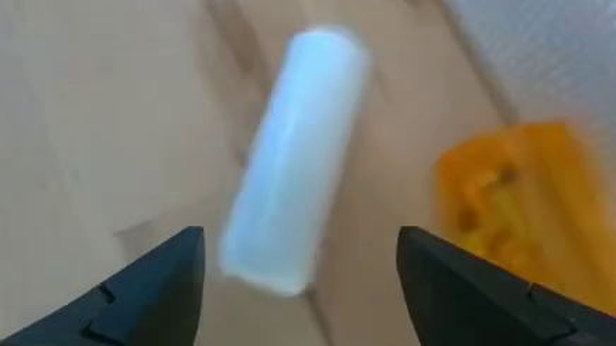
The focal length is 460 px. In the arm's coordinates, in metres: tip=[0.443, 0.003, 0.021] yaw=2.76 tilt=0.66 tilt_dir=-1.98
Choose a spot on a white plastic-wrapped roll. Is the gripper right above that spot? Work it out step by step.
White plastic-wrapped roll: at (286, 198)
Going straight down, the gripper lands at: (306, 261)
Error right in the picture ≈ -0.005 m
Error up in the picture ≈ 0.016 m
Picture right, in the arm's axes = (cos(yaw), sin(yaw)) = (cos(2.76), sin(2.76)) = (-0.928, 0.372)
Picture up, in the arm's axes = (-sin(yaw), cos(yaw)) = (-0.372, -0.928)
Move = error right · picture right + error up · picture up = -0.005 · (-0.928, 0.372) + 0.016 · (-0.372, -0.928) = (-0.001, -0.017) m
Target = tip + move = (0.443, 0.003) + (-0.001, -0.017) = (0.442, -0.014) m
Length of the move = √((-0.001)² + (-0.017)²) = 0.017 m
Lined up (within 0.02 m)? 0.017 < 0.02, so yes
